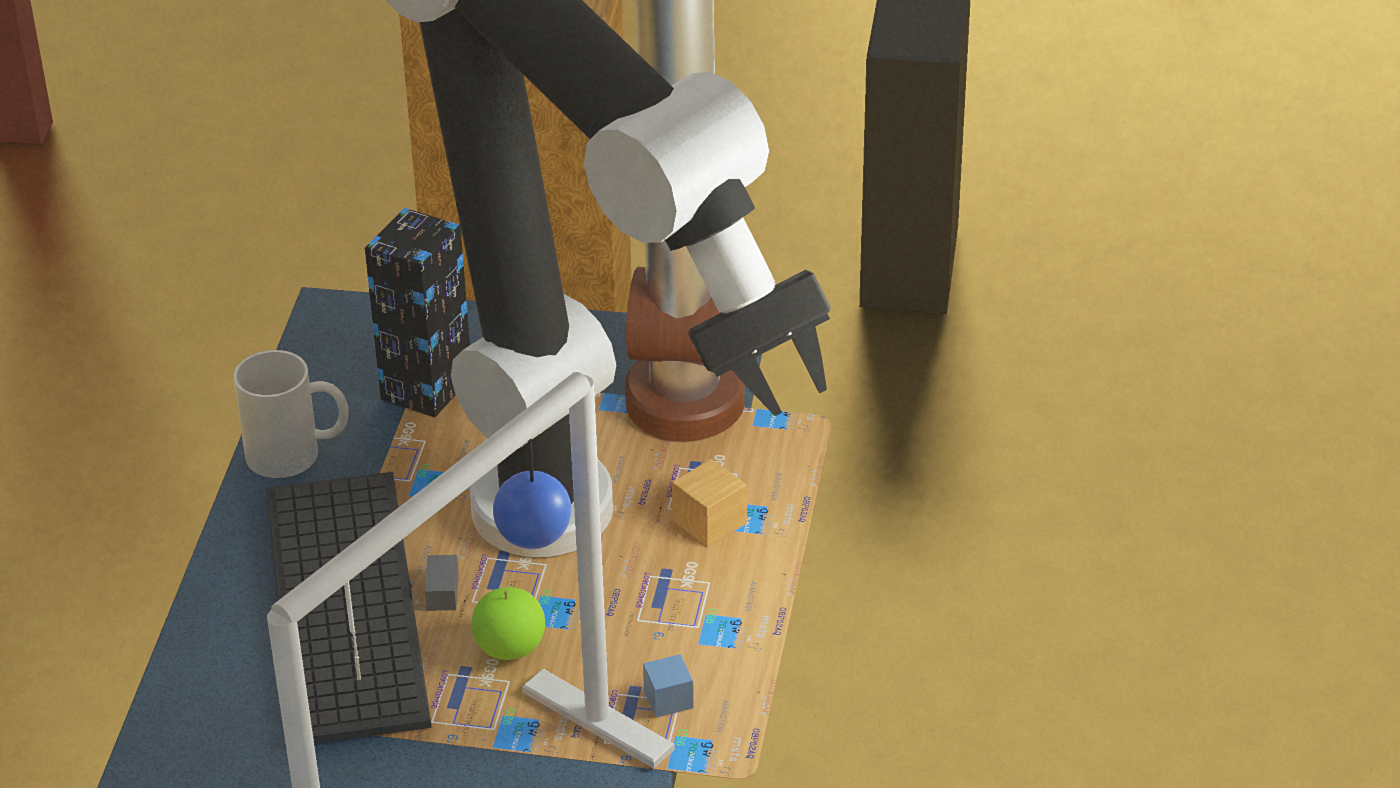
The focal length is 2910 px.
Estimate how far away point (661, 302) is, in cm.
294.5
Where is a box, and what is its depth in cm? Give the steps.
Pixel: (417, 309)
Opposite edges: (410, 210), (426, 414)
Span in the image = √((426 - 410)² + (414 - 210)²) = 205 px
Actual span ≈ 22.0 cm
Depth = focal length × actual span / span in the image = 2910 × 22.0 / 205 = 312.3 cm
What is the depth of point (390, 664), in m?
2.76
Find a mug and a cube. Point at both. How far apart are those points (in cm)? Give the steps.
Mug: pixel (281, 413), depth ≈ 293.9 cm
Cube: pixel (709, 502), depth ≈ 287.3 cm
Gap in the image plane ≈ 44.1 cm
Depth gap = 293.9 - 287.3 = 6.6 cm
Distance = √(gap in the image plane² + depth gap²) = √(44.1² + 6.6²) = 44.6 cm
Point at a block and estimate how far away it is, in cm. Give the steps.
Pixel: (441, 582)
Opposite edges: (442, 555), (442, 610)
Span in the image = 610 - 555 = 55 px
Actual span ≈ 5.6 cm
Depth = focal length × actual span / span in the image = 2910 × 5.6 / 55 = 296.3 cm
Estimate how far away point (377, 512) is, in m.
2.92
